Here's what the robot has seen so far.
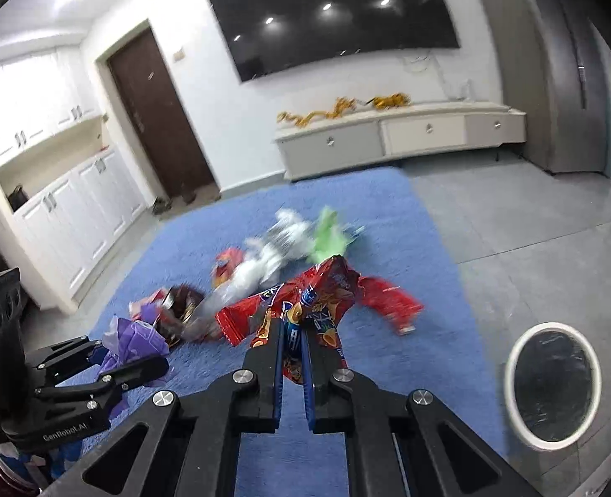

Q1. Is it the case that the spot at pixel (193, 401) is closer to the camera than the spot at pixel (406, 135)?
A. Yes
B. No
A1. A

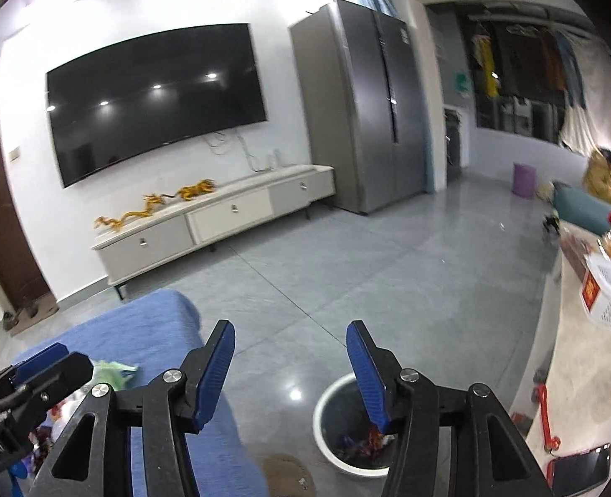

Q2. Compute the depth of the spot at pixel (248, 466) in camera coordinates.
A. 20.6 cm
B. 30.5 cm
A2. A

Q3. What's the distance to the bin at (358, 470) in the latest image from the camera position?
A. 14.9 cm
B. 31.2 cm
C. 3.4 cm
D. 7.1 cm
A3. B

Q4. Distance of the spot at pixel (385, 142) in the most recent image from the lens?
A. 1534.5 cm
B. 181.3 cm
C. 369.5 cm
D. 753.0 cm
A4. B

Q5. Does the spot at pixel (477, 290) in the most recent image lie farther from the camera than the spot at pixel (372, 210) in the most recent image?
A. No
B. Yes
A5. A

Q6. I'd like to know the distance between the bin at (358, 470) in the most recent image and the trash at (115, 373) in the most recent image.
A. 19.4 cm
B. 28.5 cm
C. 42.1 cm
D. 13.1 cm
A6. C

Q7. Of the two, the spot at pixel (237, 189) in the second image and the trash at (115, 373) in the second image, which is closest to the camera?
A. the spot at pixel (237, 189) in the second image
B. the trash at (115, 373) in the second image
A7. B

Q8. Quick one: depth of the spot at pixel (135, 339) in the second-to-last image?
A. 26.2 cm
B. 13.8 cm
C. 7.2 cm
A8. B

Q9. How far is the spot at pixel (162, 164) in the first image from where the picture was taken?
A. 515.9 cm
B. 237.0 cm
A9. B

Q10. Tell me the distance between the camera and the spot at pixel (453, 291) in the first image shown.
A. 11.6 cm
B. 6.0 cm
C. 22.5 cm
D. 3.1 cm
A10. C

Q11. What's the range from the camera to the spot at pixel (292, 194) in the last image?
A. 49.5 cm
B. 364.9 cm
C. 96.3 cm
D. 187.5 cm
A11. D

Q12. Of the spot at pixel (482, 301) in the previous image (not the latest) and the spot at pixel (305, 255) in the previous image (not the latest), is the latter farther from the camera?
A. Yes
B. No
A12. B

